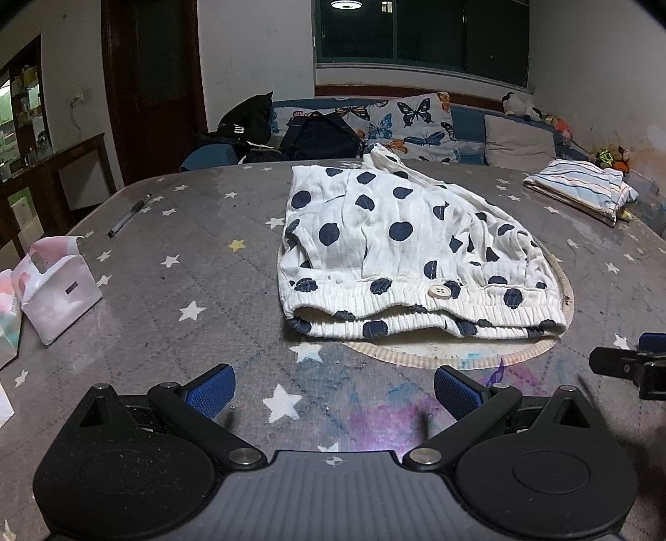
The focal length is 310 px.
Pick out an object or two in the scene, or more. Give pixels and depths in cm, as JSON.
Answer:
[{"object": "pen", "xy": [128, 216], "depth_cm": 40.7}, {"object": "grey star-print table", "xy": [175, 290], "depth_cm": 25.9}]

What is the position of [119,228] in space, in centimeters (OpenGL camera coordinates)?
(-33.1, 9.6, -37.9)

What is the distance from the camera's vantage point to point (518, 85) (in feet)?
7.045

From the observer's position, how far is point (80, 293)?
0.227 meters

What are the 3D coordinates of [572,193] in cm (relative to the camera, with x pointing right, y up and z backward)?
(42.3, 17.7, -41.8)

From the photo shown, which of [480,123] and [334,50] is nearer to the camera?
[480,123]

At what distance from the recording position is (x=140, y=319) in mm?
230

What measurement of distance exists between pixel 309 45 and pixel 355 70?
0.636 m

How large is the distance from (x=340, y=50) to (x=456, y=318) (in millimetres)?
2801

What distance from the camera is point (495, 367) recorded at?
0.186 m

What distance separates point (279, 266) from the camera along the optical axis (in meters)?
0.281

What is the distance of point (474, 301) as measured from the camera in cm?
22.6

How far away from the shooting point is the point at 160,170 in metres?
2.109

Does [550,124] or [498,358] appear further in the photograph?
[550,124]

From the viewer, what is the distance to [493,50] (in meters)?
1.968

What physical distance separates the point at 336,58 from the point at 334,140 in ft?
4.430

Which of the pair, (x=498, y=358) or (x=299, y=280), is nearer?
(x=498, y=358)

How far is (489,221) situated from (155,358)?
1.177ft
